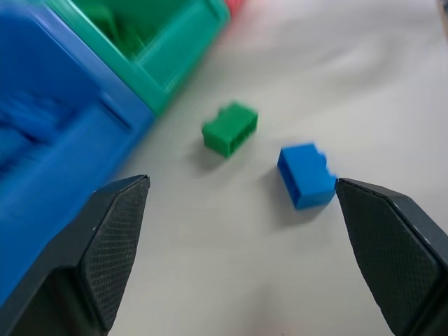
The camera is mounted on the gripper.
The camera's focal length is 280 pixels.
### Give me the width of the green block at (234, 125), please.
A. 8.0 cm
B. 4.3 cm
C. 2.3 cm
C

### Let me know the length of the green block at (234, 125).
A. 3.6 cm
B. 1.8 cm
A

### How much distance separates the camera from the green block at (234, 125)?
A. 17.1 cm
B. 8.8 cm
A

